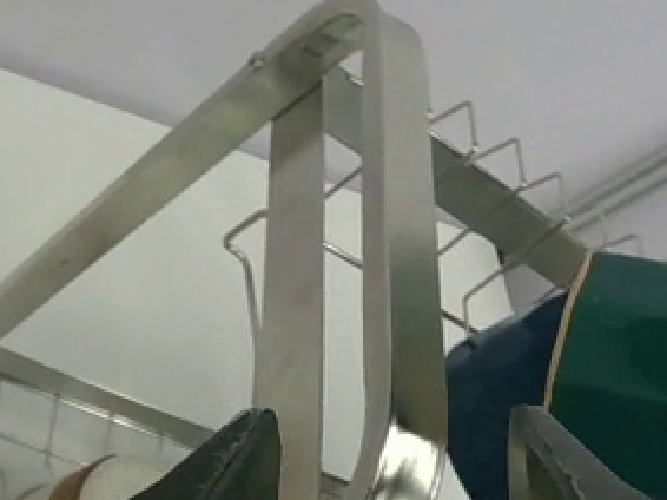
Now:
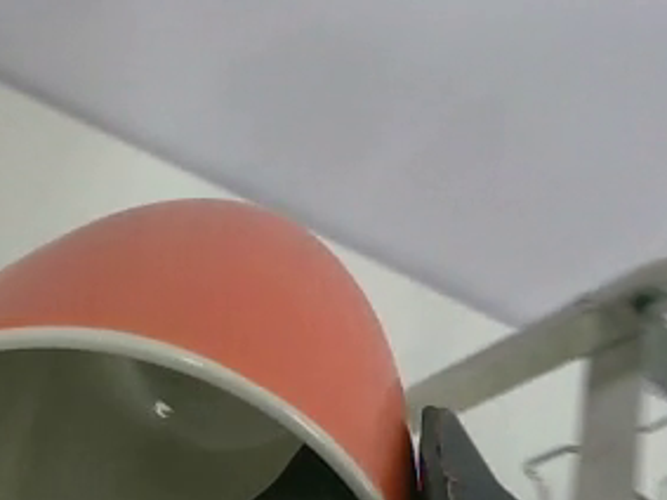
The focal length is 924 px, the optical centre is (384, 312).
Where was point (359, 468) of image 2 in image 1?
moved
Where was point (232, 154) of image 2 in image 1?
out of view
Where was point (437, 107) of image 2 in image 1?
out of view
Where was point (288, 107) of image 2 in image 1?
out of view
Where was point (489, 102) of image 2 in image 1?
out of view
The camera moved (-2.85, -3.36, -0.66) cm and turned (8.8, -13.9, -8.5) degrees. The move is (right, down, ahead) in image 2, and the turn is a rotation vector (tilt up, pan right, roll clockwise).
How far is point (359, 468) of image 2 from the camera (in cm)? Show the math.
In image 1: it moved, so can't triangulate
Depth by eye ≈ 10.4 cm
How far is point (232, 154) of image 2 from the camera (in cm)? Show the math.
In image 1: out of view, so can't triangulate
Depth by eye ≈ 71.0 cm
